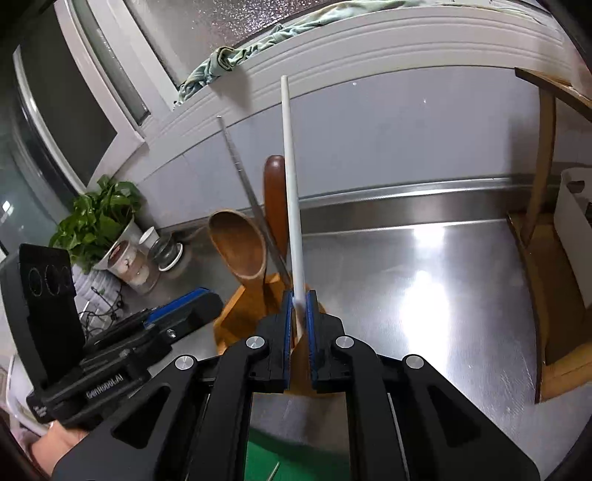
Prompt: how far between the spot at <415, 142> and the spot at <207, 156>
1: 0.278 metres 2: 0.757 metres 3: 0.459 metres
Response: 1: 0.278 metres

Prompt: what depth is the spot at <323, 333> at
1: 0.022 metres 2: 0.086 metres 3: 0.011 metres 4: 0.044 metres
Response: 2: 0.086 metres

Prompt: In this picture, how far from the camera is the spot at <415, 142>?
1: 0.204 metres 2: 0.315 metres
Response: 1: 0.204 metres

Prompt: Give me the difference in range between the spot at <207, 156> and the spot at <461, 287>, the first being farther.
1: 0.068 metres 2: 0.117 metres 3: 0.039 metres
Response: 2: 0.117 metres

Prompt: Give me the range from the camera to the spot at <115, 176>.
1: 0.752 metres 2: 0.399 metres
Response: 2: 0.399 metres

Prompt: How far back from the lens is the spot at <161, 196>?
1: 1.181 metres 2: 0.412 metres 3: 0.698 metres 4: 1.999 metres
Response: 2: 0.412 metres

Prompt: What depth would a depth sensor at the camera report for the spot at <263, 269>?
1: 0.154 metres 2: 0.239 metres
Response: 1: 0.154 metres

